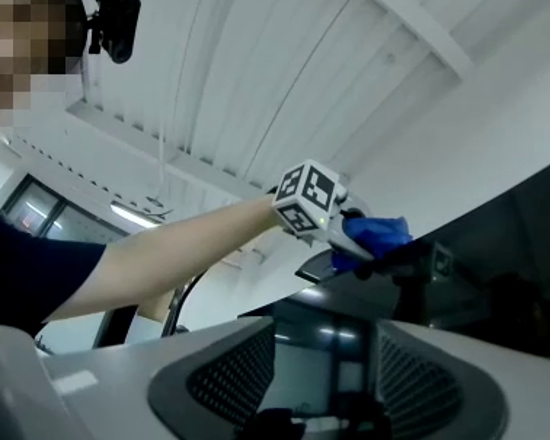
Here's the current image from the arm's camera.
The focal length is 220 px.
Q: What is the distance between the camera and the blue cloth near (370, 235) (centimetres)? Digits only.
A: 33.1
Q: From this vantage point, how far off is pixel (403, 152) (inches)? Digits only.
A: 41.9
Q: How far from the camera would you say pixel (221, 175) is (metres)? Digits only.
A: 1.997
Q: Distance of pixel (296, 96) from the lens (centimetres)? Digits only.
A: 129.0
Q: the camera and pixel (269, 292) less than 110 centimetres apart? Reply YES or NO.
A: NO
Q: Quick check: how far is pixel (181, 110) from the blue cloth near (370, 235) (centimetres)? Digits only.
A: 177.5
